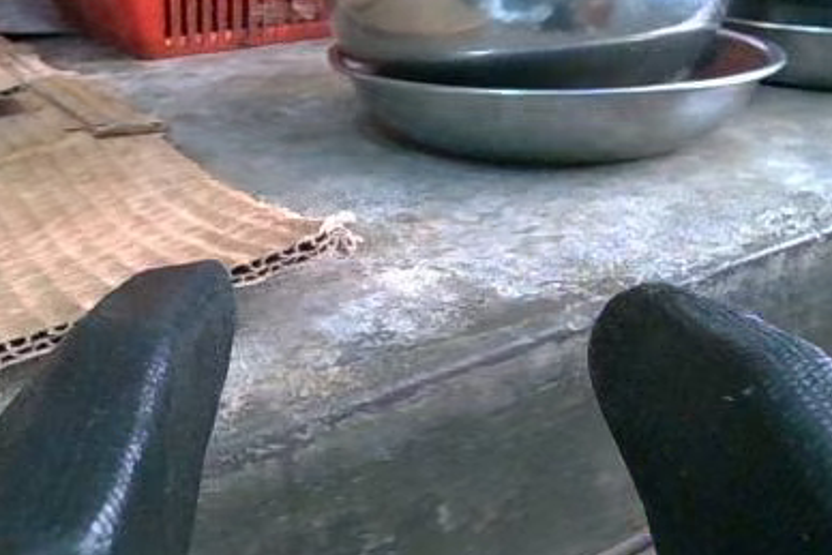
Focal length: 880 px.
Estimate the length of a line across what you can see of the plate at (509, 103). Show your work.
Physical span ≈ 13.1 cm
Endpoints: (363, 111), (753, 92)
Span in the image = sqrt((753 - 363)^2 + (111 - 92)^2) = 390 px
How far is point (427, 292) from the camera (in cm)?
20.6
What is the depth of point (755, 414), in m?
0.071
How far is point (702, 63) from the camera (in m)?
0.323
